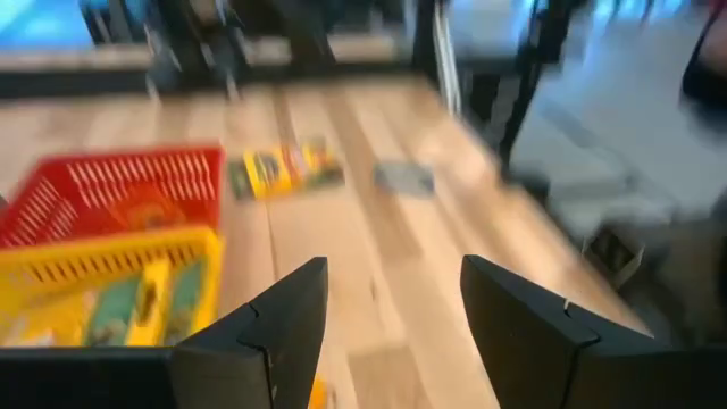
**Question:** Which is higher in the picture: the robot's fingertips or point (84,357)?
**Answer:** In the picture, the robot's fingertips appear higher than point (84,357).

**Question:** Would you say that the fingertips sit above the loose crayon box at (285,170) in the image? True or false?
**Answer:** False.

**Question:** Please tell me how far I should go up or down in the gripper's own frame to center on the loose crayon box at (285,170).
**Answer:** It's 4.3 centimeters down.

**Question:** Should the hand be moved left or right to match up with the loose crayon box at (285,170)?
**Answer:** Hmm, left.

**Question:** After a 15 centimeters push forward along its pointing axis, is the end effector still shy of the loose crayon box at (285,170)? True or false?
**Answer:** True.

